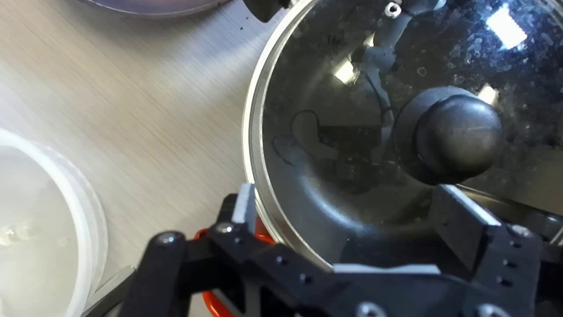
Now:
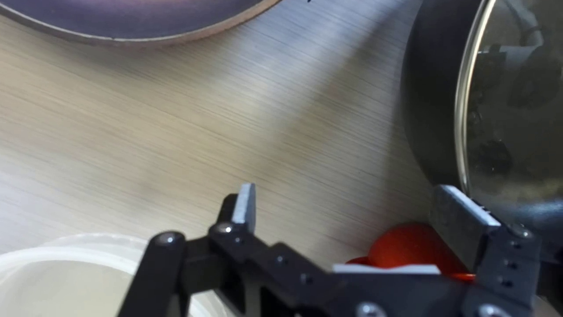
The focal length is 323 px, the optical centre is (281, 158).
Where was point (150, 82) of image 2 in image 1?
[119, 48]
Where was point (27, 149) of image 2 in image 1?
[18, 67]
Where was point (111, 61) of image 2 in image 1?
[99, 26]
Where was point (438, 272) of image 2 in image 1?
on the gripper
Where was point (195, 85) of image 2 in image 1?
[148, 59]
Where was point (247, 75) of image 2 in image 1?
[185, 65]
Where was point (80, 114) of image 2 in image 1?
[64, 54]
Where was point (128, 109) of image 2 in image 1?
[97, 61]
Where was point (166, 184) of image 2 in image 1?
[103, 124]
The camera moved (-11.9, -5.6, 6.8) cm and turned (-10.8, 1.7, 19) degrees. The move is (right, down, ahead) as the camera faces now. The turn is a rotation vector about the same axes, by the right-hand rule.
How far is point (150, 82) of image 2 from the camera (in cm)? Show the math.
In image 1: (119, 48)
Lens distortion: small
With the camera's turn undone = (119, 48) rotated by (10.8, -1.7, -19) degrees = (55, 41)
Parallax in x = 55 − 150 = -95 px
Pixels from centre = 55 − 281 = -226 px
Depth = (focal length × move right − pixels from centre × move ahead) / parallax = (323 × (-11.9) − (-226) × 6.8) / (-95) = (-3843.7 − (-1536.8)) / (-95) = -2306.9 / (-95) = 24.3 cm
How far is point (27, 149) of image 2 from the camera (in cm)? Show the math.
In image 1: (18, 67)
Lens distortion: small
With the camera's turn undone = (18, 67) rotated by (10.8, -1.7, -19) degrees = (-38, 97)
Parallax in x = -38 − 27 = -65 px
Pixels from centre = -38 − 281 = -319 px
Depth = (focal length × move right − pixels from centre × move ahead) / parallax = (323 × (-11.9) − (-319) × 6.8) / (-65) = (-3843.7 − (-2169.2)) / (-65) = -1674.5 / (-65) = 25.8 cm
